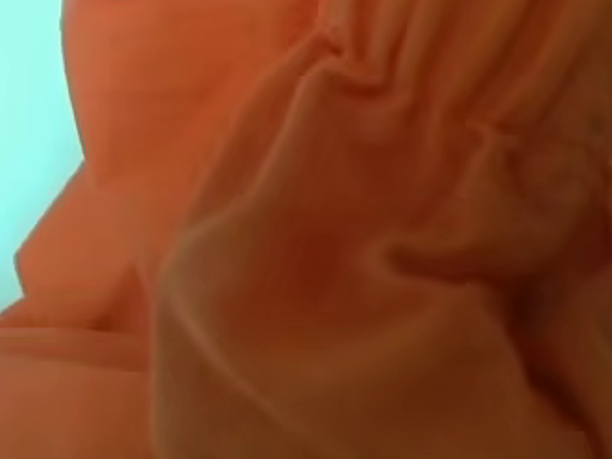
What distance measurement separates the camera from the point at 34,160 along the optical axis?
0.599 feet

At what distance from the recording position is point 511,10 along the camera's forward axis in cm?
8.4

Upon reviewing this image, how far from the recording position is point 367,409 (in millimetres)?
86

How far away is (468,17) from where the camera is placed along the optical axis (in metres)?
0.085

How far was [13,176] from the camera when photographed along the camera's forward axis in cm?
18.2

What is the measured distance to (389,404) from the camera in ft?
0.284

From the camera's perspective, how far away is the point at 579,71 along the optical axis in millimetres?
87

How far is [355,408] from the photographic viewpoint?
86mm
